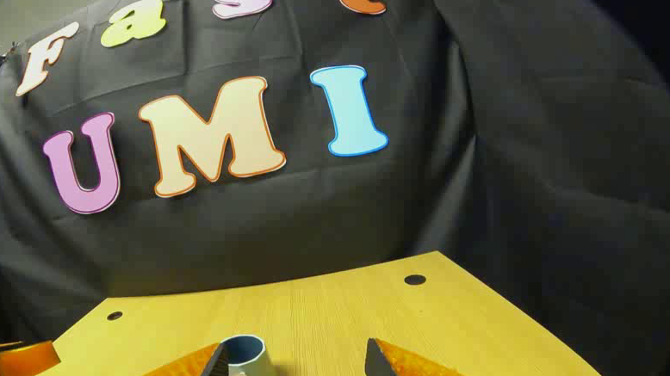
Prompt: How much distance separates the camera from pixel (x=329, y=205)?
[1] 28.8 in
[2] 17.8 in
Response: 1

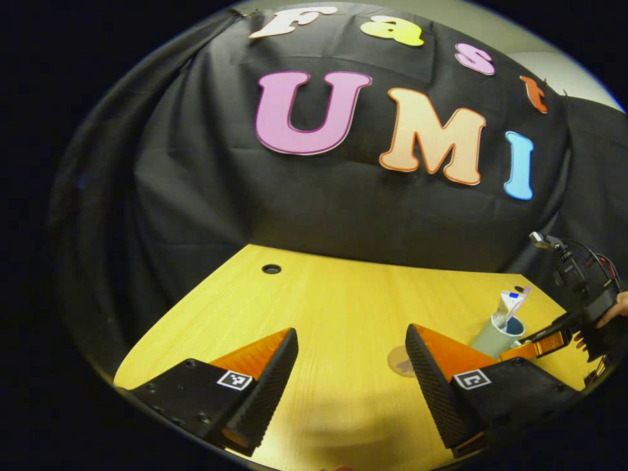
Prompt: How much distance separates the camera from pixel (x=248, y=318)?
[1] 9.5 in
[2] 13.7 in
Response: 2

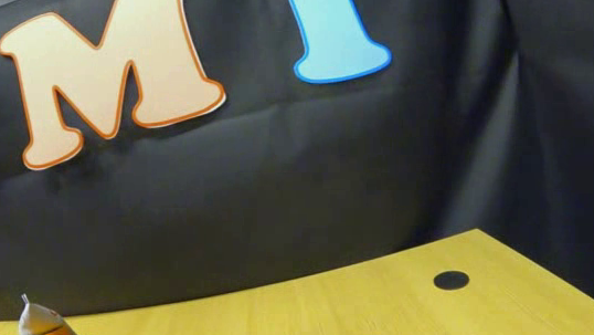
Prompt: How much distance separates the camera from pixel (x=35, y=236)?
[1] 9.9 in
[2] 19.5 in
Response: 2

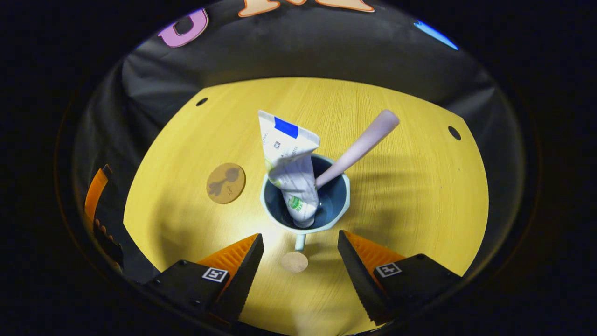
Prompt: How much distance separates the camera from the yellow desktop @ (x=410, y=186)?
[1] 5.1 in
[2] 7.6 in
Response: 2

